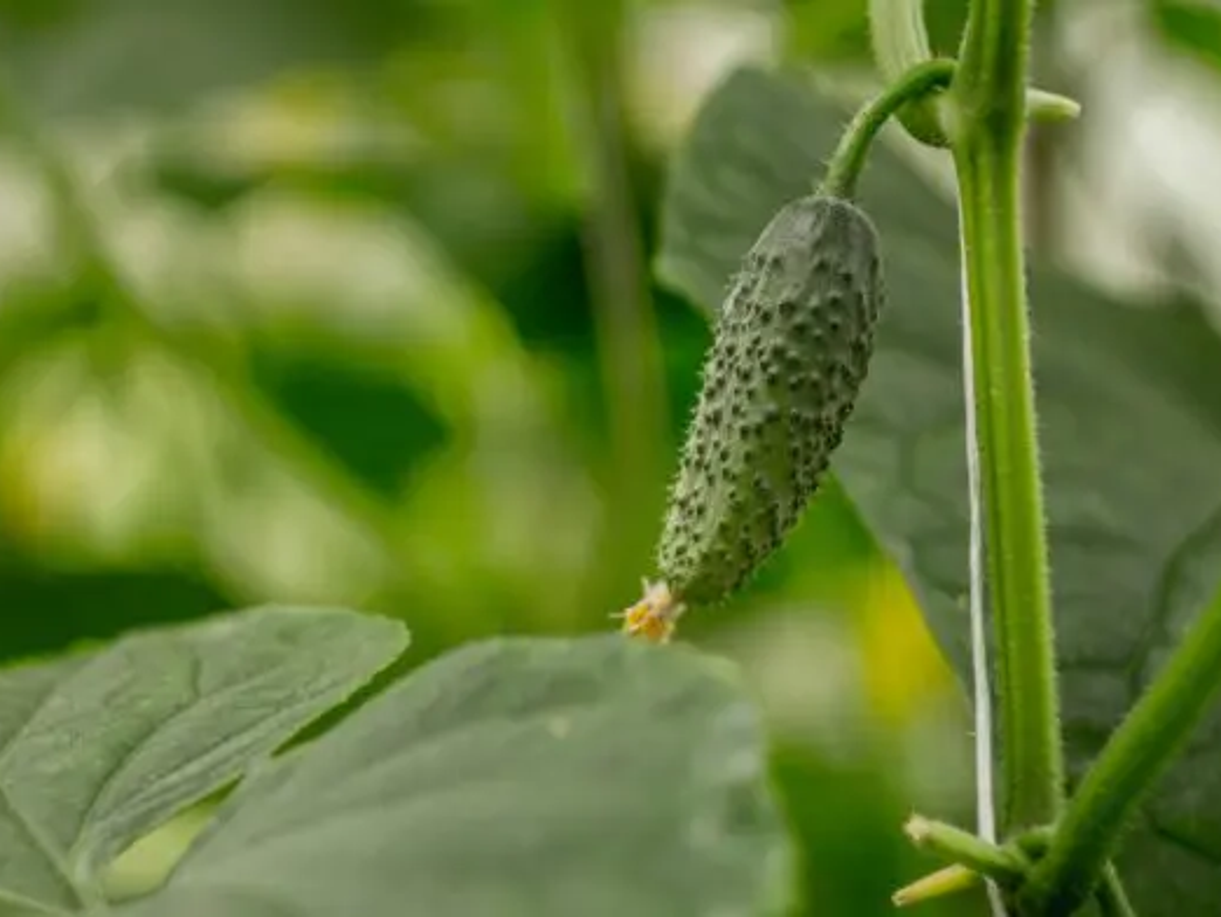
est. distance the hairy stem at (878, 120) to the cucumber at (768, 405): 0.041 m
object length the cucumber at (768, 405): 0.063 m
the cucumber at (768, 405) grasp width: 0.020 m
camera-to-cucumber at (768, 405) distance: 0.431 m
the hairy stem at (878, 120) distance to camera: 0.435 m
